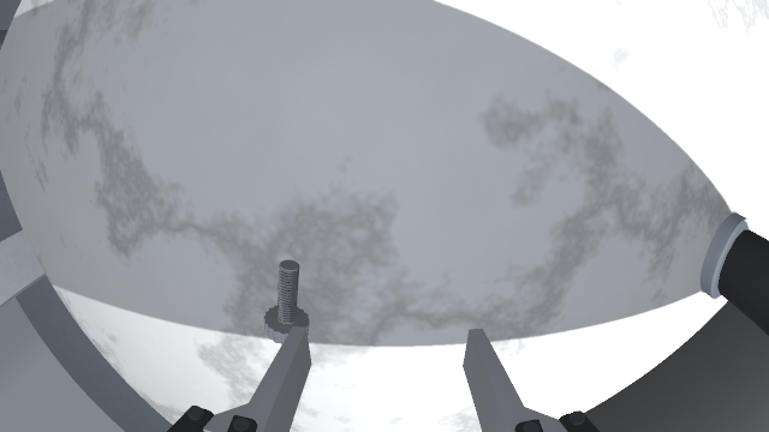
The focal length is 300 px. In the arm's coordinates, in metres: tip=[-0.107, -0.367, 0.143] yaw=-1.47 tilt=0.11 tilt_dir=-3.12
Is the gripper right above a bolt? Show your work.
Bolt: pixel (286, 305)
Spot straight below the gripper: (389, 272)
Offset right in the picture ≈ -0.059 m
Offset up in the picture ≈ -0.014 m
Picture right, in the arm's axes = (cos(yaw), sin(yaw)) = (cos(-1.47), sin(-1.47)) = (0.101, -0.995)
Picture up, in the arm's axes = (-sin(yaw), cos(yaw)) = (0.995, 0.101)
Move = offset right × picture right + offset up × picture up = -0.059 × (0.101, -0.995) + (-0.014) × (0.995, 0.101) = (-0.020, 0.057) m
New position = tip + move = (-0.107, -0.367) + (-0.020, 0.057) = (-0.127, -0.310) m
Distance to move = √((-0.020)² + 0.057²) = 0.060 m
Lined up (within 0.02 m)? 0.060 ≥ 0.02, so no
